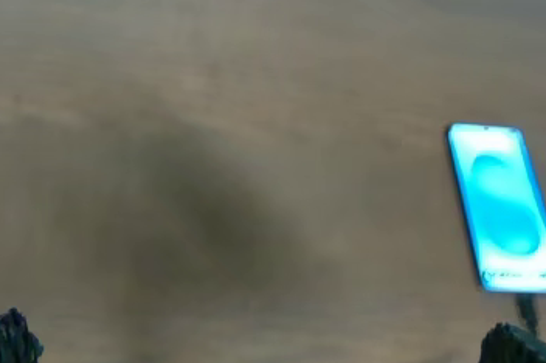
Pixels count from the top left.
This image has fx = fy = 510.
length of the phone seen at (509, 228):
15.7 cm
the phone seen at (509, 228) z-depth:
42.5 cm
